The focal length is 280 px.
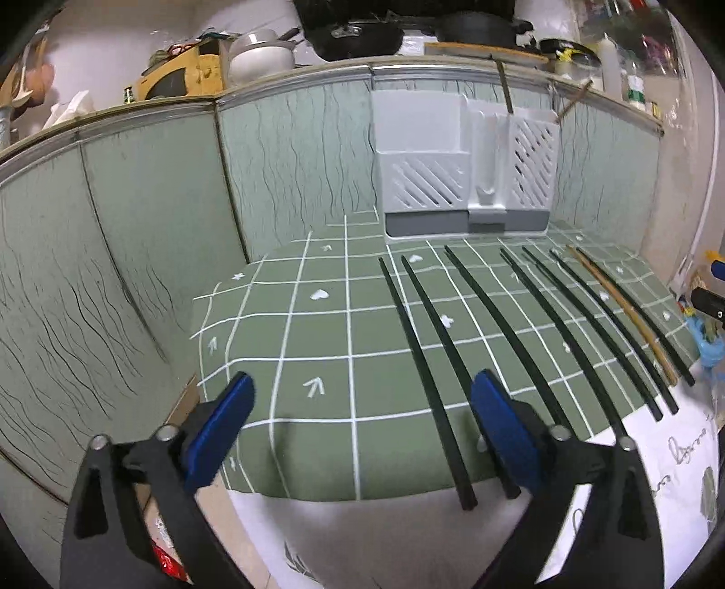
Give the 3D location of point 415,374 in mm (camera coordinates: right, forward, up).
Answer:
(34, 172, -47)

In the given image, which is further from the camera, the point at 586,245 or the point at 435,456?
the point at 586,245

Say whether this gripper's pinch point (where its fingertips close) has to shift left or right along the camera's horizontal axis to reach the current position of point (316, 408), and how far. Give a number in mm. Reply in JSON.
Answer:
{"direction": "left", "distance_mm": 27}

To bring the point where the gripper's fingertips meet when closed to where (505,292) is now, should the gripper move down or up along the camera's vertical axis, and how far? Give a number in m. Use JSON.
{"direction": "up", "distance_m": 0.042}

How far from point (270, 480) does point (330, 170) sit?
69.0cm

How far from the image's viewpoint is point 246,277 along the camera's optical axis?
28.0 centimetres

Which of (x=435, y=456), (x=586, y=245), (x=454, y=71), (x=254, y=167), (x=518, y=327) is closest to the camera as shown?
(x=435, y=456)

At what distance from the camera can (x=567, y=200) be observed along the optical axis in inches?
21.80

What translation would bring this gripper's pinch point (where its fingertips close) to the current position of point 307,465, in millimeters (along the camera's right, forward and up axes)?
(-28, -4, -52)

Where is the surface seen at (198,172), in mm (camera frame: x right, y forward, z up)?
(-435, 593, 339)

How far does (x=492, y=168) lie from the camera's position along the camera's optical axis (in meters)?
0.278

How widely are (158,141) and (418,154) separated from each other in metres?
0.588

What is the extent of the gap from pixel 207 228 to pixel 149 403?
48.2 cm

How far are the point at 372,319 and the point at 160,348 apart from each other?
0.571m

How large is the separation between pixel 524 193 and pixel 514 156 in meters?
0.051

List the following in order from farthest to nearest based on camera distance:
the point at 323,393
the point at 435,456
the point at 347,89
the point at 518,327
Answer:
1. the point at 347,89
2. the point at 518,327
3. the point at 323,393
4. the point at 435,456

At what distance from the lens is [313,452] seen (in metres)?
0.132

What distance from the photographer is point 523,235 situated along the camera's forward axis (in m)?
0.327

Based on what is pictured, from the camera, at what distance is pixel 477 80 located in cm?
45.4

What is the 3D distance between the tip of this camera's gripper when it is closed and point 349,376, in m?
0.047

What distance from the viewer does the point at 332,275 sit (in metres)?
0.276

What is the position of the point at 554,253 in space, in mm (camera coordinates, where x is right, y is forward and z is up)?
(242, 286, 59)

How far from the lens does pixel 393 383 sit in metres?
0.168

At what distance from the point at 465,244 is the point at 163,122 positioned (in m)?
0.693

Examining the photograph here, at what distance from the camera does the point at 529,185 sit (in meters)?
0.284

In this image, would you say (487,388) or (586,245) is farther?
(586,245)

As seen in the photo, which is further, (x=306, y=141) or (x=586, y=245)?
(x=306, y=141)
